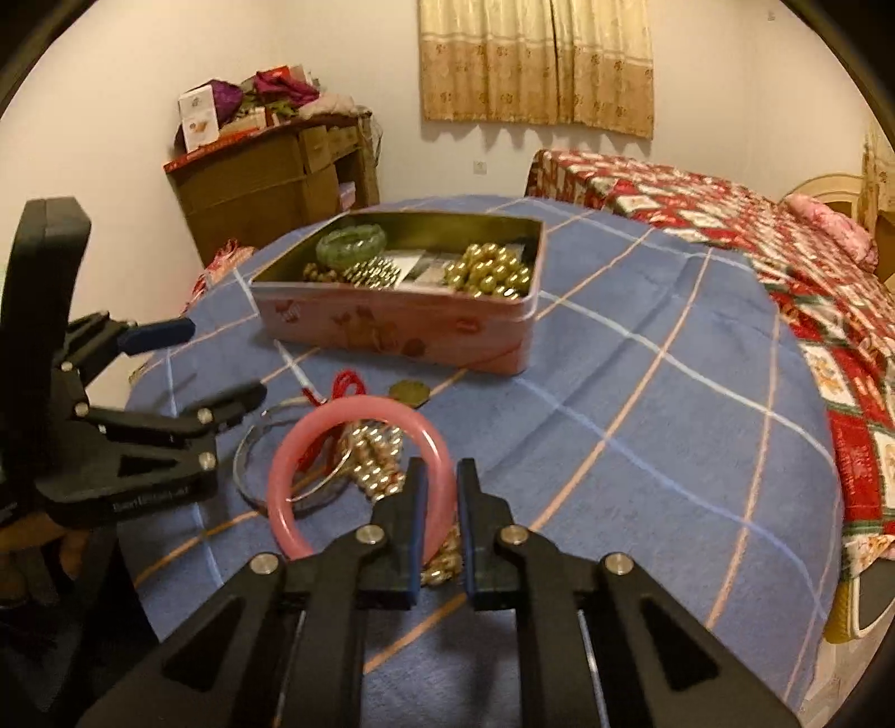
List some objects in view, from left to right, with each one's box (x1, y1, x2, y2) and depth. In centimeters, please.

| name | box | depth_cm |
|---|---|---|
| cardboard box | [171, 133, 305, 215] | 88.8 |
| cardboard box | [186, 182, 304, 265] | 104.3 |
| silver bangle | [233, 396, 352, 516] | 14.2 |
| cardboard box | [250, 211, 545, 375] | 18.5 |
| red string | [297, 369, 366, 473] | 18.4 |
| cardboard box | [298, 126, 332, 174] | 94.2 |
| cardboard box | [298, 164, 341, 225] | 110.7 |
| cardboard box | [327, 128, 342, 157] | 118.9 |
| pearl bead necklace | [338, 422, 463, 586] | 15.1 |
| cardboard box | [342, 127, 359, 148] | 137.6 |
| bronze coin | [389, 379, 431, 409] | 18.6 |

